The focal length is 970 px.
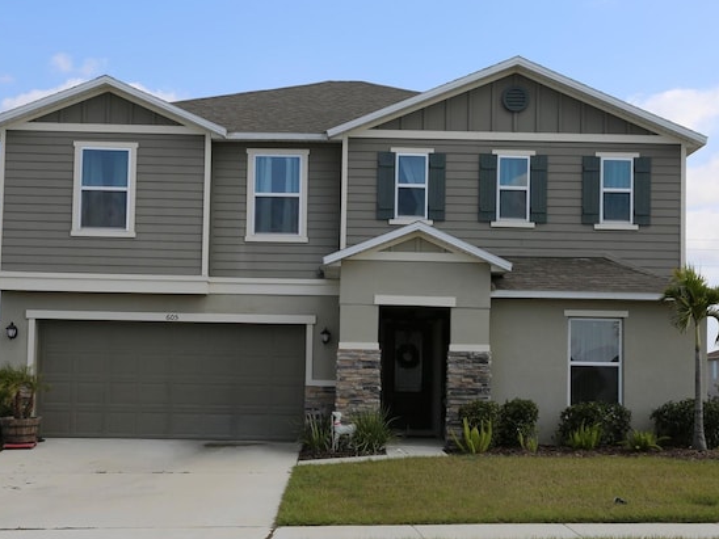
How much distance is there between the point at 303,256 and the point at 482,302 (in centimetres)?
381

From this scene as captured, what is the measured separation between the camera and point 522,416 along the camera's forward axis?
15.9m

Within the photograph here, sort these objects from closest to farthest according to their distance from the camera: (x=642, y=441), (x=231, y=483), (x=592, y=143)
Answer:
(x=231, y=483) < (x=642, y=441) < (x=592, y=143)

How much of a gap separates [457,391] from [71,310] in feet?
24.3

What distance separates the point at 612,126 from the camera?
18649 millimetres

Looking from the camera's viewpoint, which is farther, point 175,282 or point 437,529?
point 175,282

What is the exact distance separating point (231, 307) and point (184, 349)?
4.06ft

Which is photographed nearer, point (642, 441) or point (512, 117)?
point (642, 441)

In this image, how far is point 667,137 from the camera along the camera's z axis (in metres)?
18.6

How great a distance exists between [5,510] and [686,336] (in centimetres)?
1154

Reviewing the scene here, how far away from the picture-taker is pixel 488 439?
50.8 feet

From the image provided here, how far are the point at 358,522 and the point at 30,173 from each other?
10.7 metres

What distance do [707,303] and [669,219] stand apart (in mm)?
3181

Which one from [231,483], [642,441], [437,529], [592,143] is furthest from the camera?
[592,143]

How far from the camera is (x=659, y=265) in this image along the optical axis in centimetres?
1855

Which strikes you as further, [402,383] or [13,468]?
[402,383]

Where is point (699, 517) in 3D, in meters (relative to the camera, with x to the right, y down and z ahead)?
(3.82, 2.78, 10.81)

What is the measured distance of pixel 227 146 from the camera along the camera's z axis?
18.7 meters

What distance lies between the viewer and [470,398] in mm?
16261

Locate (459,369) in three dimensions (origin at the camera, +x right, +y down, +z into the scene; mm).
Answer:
(1698, 1687, 16343)

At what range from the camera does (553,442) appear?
1680 centimetres

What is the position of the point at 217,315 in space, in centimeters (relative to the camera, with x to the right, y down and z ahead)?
(-269, 87, 1828)

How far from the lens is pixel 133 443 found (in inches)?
687
